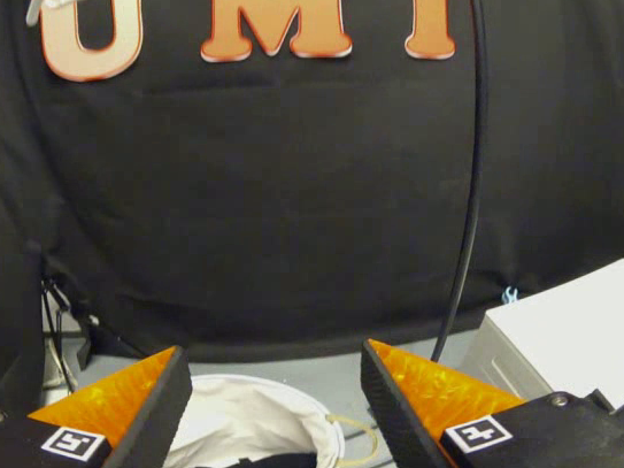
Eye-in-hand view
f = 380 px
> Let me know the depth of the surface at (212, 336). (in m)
1.211
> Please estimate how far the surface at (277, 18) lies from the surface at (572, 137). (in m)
1.160
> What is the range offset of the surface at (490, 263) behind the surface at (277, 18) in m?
0.552
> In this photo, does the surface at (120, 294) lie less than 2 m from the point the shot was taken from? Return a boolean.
True
